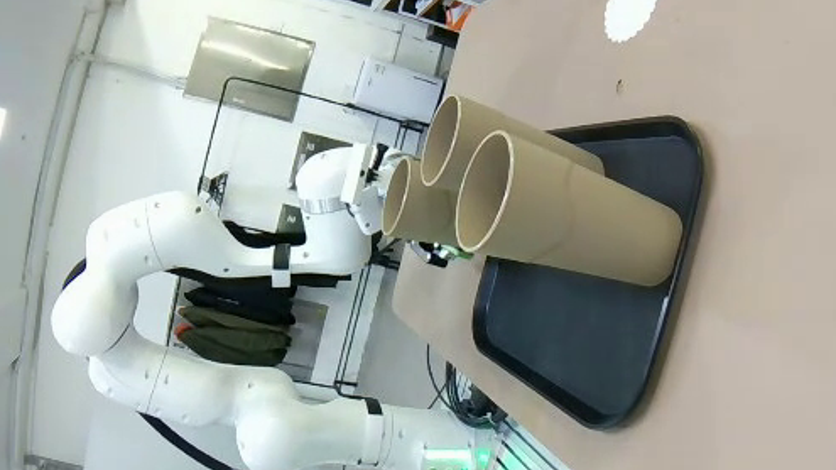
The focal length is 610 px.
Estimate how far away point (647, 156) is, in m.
0.49
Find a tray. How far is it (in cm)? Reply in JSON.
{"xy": [578, 335], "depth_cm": 55.2}
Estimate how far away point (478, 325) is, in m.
0.74
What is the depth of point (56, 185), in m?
3.82
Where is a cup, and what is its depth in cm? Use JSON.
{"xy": [532, 207], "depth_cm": 38.2}
